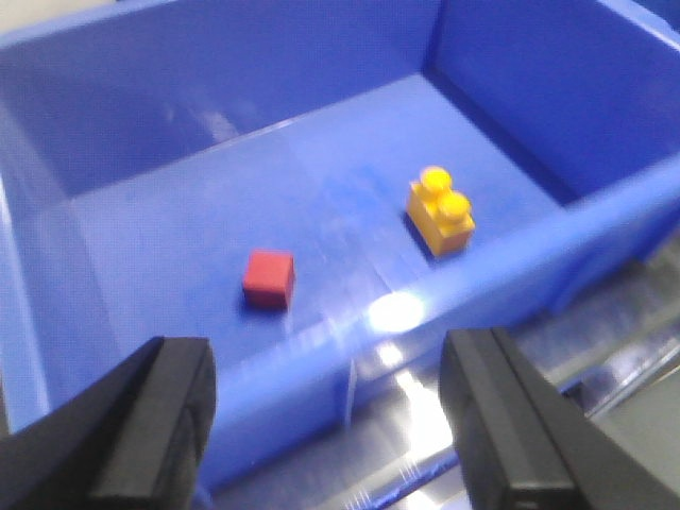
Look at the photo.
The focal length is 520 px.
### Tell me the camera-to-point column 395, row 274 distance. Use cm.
It's 44.9cm away.

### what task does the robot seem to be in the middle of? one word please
sorting

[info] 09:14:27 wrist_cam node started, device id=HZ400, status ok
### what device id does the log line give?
the device id is HZ400.

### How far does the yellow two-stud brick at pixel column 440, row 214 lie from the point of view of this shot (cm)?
Around 43.4cm.

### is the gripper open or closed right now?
the gripper is open.

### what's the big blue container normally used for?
holding or storing things

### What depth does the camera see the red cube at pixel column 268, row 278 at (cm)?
Approximately 40.7cm.

